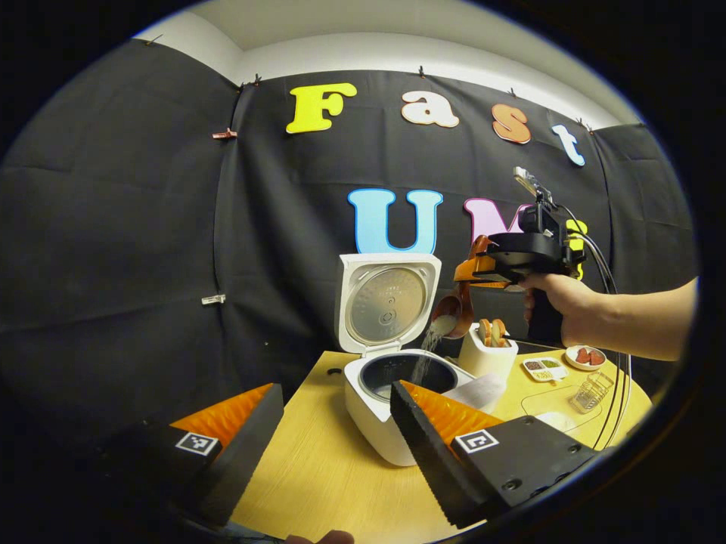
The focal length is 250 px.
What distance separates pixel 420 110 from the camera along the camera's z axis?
73.6 centimetres

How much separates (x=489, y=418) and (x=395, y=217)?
777 mm

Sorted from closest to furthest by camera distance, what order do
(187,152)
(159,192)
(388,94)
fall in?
(159,192) < (187,152) < (388,94)

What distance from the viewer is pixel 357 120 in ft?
2.45

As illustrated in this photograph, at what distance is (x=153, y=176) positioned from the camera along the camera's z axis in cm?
45.0

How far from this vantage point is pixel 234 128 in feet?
2.38

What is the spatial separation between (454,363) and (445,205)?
617 millimetres

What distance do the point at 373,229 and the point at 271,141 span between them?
55.5cm

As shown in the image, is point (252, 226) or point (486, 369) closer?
point (486, 369)

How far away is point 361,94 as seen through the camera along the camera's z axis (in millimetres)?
727

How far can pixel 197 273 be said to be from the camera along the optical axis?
0.68 metres

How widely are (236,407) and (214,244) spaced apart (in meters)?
0.84

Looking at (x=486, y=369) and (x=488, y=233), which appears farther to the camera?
(x=488, y=233)

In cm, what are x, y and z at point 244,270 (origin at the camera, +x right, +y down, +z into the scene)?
(-43.4, -0.6, 81.5)

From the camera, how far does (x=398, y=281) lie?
50.2 centimetres

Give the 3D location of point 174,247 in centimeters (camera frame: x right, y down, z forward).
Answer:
(-57.5, -9.0, 57.6)

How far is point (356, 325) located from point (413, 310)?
14.6cm

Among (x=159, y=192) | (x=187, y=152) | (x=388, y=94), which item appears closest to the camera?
(x=159, y=192)

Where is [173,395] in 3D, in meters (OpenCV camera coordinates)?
(-0.598, 0.466, 0.506)

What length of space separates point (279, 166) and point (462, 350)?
37.63 inches

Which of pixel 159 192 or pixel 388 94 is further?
pixel 388 94

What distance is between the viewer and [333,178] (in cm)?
78.4

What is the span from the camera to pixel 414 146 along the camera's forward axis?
0.76 metres
